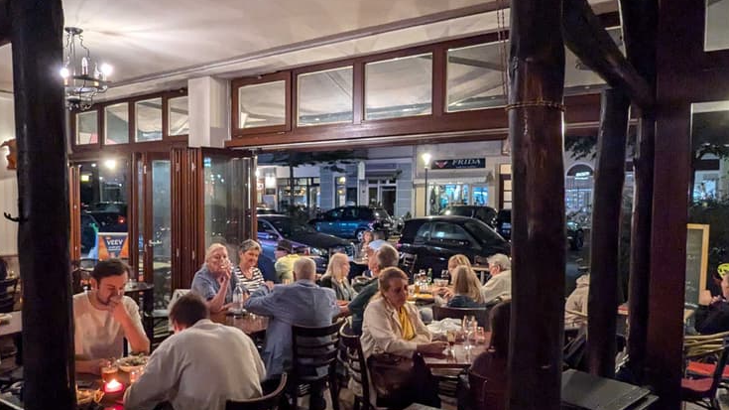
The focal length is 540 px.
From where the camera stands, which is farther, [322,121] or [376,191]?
[376,191]

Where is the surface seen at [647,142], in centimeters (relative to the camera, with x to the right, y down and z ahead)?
(145, -32, 297)

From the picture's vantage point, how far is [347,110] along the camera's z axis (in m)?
6.41

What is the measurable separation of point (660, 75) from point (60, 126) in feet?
9.27

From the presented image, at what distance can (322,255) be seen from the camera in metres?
13.6

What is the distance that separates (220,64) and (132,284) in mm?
2814

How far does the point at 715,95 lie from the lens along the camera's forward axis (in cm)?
285

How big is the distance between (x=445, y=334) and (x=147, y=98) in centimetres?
584

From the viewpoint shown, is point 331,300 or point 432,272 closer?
point 331,300

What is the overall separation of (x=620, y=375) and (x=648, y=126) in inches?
51.6

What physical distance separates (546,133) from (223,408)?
2076 mm

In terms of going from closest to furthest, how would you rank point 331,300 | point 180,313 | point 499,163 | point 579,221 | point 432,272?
1. point 180,313
2. point 331,300
3. point 432,272
4. point 579,221
5. point 499,163

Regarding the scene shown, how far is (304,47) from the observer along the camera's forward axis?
18.0ft

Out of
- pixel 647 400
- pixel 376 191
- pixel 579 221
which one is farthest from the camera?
pixel 376 191

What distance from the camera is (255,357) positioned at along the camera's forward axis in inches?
116

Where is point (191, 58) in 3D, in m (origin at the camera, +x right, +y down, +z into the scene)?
(-1.97, -1.66, 5.98)

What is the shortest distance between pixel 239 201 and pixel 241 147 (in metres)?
0.82

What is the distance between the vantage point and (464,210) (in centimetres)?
1539

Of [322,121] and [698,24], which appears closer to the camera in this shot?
[698,24]

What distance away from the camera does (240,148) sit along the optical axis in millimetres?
6995

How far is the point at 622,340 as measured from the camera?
4.87 metres

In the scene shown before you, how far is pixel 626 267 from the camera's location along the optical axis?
6.42 meters

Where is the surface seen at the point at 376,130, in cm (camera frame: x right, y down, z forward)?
(10, -77, 568)
